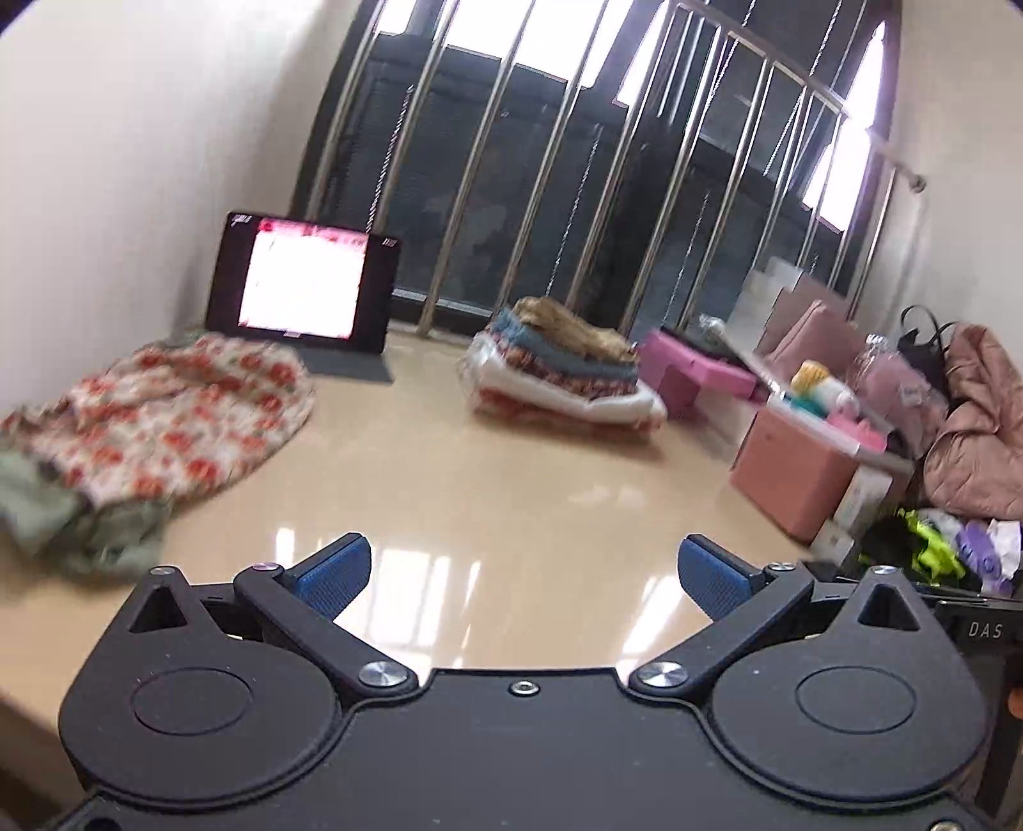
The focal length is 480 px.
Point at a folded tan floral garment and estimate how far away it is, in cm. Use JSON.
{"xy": [576, 330], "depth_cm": 64.8}
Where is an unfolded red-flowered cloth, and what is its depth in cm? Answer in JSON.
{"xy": [173, 416], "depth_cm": 32.7}
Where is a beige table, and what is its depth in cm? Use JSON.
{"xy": [480, 499], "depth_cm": 43.1}
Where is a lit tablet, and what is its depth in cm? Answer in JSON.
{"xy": [304, 288], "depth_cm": 64.0}
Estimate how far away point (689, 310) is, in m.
0.957
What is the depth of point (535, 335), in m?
0.623
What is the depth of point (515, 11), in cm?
69.0
